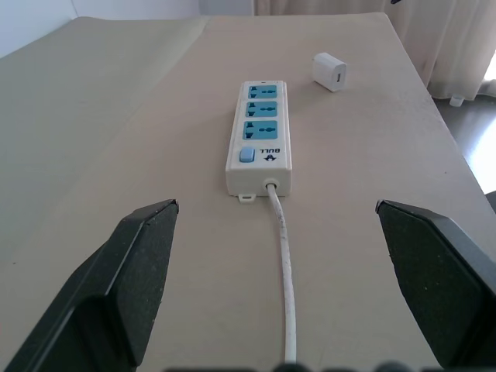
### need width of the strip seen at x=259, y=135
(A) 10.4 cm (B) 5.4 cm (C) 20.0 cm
(B) 5.4 cm

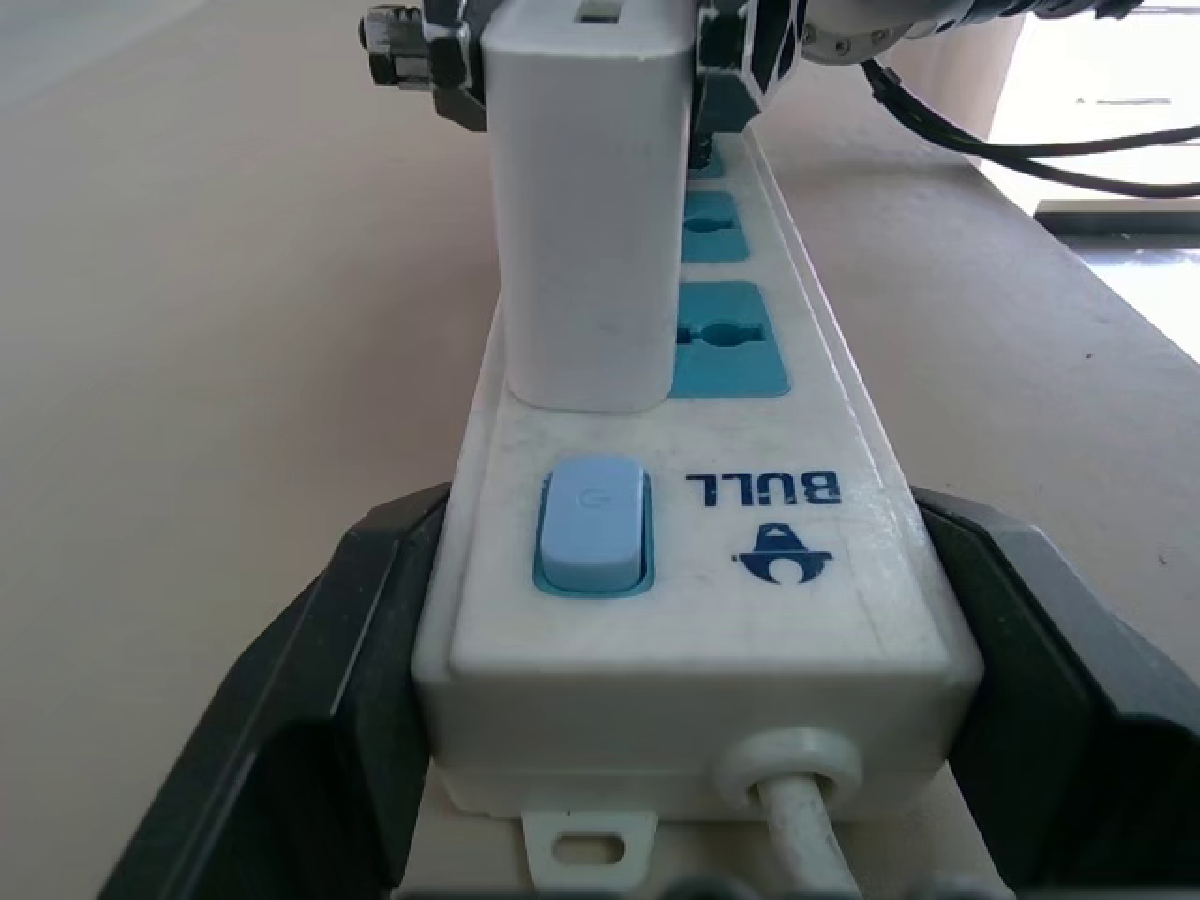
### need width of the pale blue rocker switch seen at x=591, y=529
1.2 cm

